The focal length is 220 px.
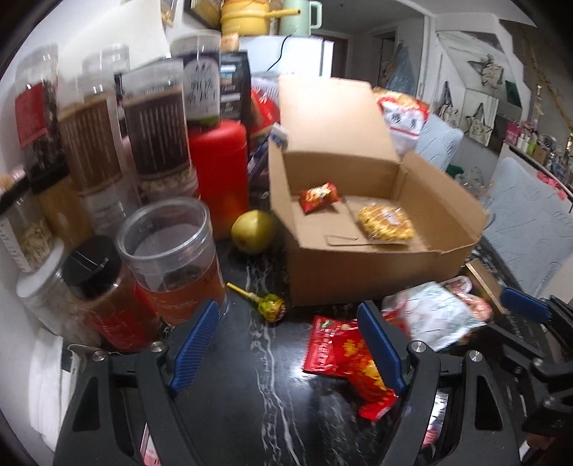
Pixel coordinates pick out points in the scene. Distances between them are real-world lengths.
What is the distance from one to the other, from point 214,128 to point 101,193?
14.1 centimetres

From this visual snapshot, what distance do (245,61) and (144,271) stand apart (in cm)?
36.2

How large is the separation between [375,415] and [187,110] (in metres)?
0.330

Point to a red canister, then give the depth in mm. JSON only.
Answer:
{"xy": [218, 172], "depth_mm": 238}

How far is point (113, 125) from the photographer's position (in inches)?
4.74

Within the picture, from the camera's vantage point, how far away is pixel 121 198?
0.514 ft

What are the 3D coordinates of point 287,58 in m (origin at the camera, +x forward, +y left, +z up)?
(0.741, -0.011, 0.835)

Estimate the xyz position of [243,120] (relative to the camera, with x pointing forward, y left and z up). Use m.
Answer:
(0.335, 0.072, 0.211)

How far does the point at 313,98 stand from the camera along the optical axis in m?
0.389

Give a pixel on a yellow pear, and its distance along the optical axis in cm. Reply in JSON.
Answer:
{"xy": [252, 231], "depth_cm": 25.8}

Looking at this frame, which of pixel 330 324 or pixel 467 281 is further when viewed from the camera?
pixel 467 281

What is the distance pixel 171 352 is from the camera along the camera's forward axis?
6.9 cm

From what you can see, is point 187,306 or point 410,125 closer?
point 187,306

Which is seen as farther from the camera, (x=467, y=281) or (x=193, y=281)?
(x=467, y=281)

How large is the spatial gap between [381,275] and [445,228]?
6.45 inches

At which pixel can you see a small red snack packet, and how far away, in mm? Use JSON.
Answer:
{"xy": [318, 196], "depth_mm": 354}

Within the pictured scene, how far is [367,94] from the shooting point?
0.411 metres

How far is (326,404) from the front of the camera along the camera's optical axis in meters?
0.154

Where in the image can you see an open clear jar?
[172,251]

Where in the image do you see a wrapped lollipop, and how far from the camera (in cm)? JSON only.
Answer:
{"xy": [268, 305], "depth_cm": 20.8}

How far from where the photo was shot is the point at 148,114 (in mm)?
129

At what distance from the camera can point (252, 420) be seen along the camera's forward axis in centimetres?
14.1

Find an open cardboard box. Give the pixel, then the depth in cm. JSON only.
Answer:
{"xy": [361, 267], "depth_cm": 19.1}
